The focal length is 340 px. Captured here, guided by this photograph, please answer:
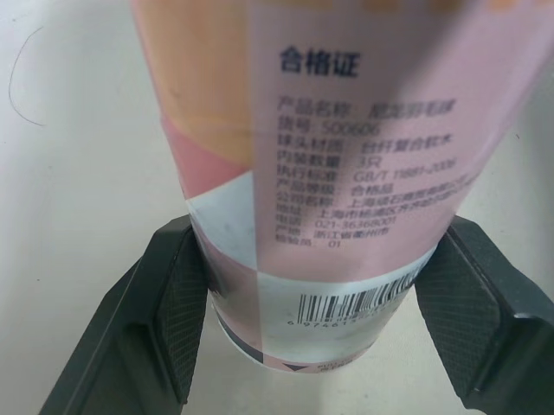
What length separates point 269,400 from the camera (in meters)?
0.098

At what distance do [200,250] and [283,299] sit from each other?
0.022 meters

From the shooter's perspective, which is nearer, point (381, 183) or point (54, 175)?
point (381, 183)

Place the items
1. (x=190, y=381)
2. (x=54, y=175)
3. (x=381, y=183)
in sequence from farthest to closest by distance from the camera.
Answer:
1. (x=54, y=175)
2. (x=190, y=381)
3. (x=381, y=183)

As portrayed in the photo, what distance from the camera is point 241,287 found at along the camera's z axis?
0.065m

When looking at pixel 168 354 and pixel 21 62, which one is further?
pixel 21 62

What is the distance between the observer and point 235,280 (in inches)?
2.56

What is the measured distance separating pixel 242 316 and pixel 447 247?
45mm

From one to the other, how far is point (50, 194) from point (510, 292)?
15.9 cm

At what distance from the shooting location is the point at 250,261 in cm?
6.0

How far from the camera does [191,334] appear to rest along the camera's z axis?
7.1cm

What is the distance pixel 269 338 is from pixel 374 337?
0.027m

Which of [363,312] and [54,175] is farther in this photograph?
[54,175]

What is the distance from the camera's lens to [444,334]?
7.2 centimetres

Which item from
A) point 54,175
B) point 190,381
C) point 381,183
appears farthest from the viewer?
point 54,175

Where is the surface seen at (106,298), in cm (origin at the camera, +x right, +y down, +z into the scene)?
(-3.1, 1.7, 6.1)

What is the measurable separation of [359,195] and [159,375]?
4.9 cm

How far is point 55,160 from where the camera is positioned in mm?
147

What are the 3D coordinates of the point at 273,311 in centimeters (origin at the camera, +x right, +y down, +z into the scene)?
(-0.1, 2.1, 6.6)

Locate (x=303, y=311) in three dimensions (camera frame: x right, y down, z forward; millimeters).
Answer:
(5, 20, 64)

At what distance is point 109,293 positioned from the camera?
0.062m

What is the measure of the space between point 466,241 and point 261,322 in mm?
44

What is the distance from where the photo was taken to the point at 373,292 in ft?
0.208
